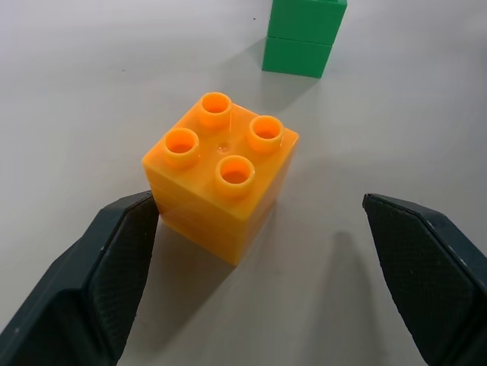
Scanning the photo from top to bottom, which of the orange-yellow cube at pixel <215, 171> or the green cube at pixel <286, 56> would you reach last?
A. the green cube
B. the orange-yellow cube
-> B.
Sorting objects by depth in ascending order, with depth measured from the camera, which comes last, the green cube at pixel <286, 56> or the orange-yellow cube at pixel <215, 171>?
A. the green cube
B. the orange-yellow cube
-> A.
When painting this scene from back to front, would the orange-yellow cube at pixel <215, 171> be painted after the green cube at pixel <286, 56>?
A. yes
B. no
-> A.
